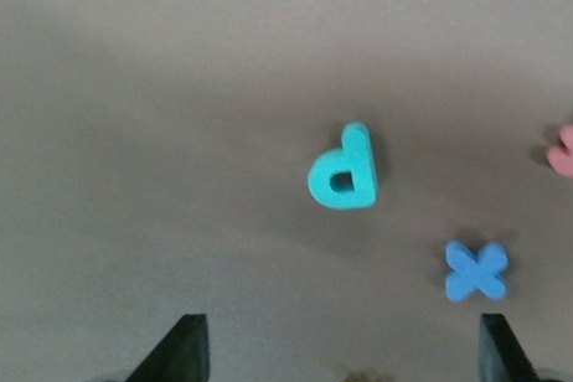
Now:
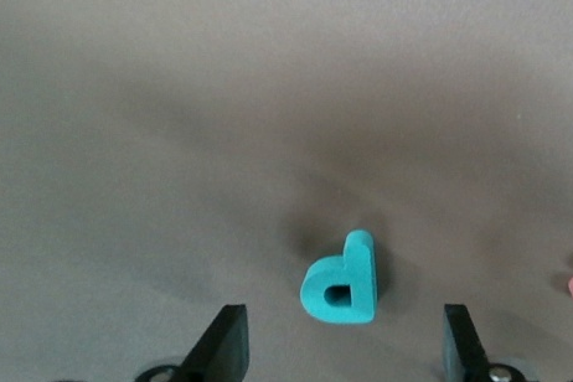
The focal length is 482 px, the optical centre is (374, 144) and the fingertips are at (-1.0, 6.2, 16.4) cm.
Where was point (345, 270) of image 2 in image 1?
[345, 159]
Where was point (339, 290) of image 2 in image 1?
[342, 177]
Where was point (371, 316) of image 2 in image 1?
[373, 200]
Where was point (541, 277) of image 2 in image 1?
[521, 152]
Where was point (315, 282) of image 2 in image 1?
[320, 171]
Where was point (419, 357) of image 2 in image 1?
[421, 238]
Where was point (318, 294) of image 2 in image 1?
[323, 182]
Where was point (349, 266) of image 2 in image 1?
[348, 155]
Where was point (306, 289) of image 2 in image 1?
[313, 178]
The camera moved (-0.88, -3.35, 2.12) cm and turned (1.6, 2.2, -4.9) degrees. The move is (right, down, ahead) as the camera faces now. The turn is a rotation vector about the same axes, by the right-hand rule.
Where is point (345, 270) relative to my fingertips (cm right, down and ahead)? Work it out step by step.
In image 1: (345, 159)
Lens distortion: small
Without the rotation = (345, 159) rotated by (-1.6, -2.2, 4.9) degrees = (325, 169)
Disparity in y = 169 - 270 = -101 px
Pixels from centre = 169 - 144 = 25 px
Depth = (focal length * move down - pixels from centre * move ahead) / disparity = (482 * (-3.35) - 25 * 2.12) / (-101) = (-1614.7 - 53) / (-101) = -1667.7 / (-101) = 16.5 cm
Right of the camera = (x - centre x) * depth / focal length = (345 - 374) * 16.5 / 482 = -1.0 cm
Down from the camera = (y - centre y) * depth / focal length = (270 - 144) * 16.5 / 482 = 4.3 cm
From the fingertips = (right, down, depth) - fingertips = (-1.0, 4.3, 16.5) - (-1.0, 6.2, 16.4) = (0.0, -1.9, 0.1) cm
Between the fingers? no
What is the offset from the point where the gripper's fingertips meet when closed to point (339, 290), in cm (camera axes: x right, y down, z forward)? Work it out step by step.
In image 1: (342, 177)
Lens distortion: small
Without the rotation = (342, 177) rotated by (-1.6, -2.2, 4.9) degrees = (320, 187)
Disparity in y = 187 - 290 = -103 px
Pixels from centre = 187 - 144 = 43 px
Depth = (focal length * move down - pixels from centre * move ahead) / disparity = (482 * (-3.35) - 43 * 2.12) / (-103) = (-1614.7 - 91.16) / (-103) = -1705.86 / (-103) = 16.6 cm
Right of the camera = (x - centre x) * depth / focal length = (339 - 374) * 16.6 / 482 = -1.2 cm
Down from the camera = (y - centre y) * depth / focal length = (290 - 144) * 16.6 / 482 = 5.0 cm
From the fingertips = (right, down, depth) - fingertips = (-1.2, 5.0, 16.6) - (-1.0, 6.2, 16.4) = (-0.2, -1.2, 0.2) cm
Between the fingers? maybe
